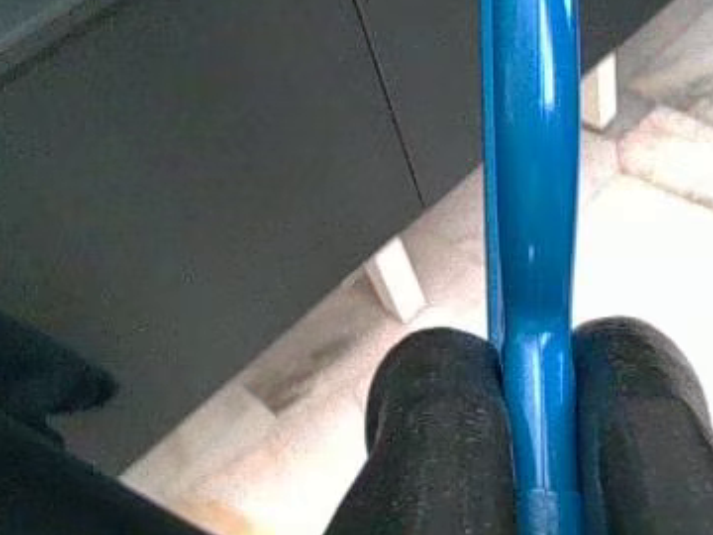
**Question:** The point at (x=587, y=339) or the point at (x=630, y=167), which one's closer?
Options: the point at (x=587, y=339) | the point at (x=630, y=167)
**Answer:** the point at (x=587, y=339)

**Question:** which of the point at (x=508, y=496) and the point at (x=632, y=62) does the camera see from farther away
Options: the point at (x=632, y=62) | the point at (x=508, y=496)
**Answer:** the point at (x=632, y=62)

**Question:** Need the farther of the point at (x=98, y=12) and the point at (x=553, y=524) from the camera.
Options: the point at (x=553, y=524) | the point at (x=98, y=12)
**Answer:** the point at (x=98, y=12)

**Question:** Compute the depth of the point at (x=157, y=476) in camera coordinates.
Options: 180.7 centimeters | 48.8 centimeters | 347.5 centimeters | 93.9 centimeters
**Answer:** 93.9 centimeters

